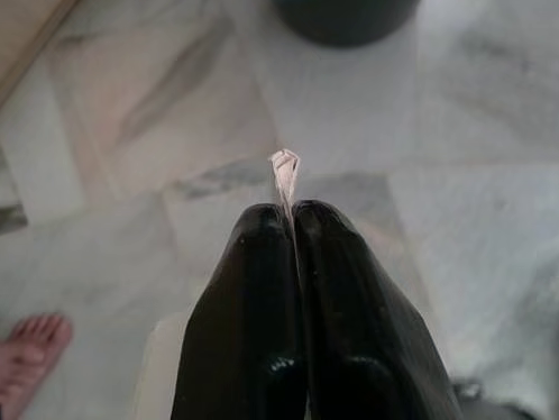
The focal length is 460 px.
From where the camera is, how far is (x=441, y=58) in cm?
66.0

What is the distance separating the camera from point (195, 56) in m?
0.710

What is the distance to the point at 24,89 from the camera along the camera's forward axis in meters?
0.735

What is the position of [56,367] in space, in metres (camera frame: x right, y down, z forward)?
(-0.351, 0.248, 0.705)

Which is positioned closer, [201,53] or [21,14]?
[21,14]

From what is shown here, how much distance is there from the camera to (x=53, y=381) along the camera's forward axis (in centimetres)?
70.4

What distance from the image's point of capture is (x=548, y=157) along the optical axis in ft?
2.090

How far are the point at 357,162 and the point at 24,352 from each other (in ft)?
1.882

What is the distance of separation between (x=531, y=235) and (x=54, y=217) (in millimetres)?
707

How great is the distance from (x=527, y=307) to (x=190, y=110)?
0.549m

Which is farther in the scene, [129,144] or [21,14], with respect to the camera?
[129,144]

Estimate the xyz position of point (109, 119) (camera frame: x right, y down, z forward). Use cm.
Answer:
(-27.7, -14.7, 71.6)

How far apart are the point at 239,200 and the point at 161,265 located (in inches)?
6.13

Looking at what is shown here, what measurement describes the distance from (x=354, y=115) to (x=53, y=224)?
50.4cm

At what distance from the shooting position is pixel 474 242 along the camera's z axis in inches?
24.96

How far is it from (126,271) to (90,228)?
0.299 feet

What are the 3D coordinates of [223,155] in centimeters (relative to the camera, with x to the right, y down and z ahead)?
(-8.5, -8.4, 68.4)

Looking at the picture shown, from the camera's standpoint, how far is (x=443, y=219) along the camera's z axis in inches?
25.22

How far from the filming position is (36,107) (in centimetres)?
73.1

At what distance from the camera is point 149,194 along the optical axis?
69.3cm
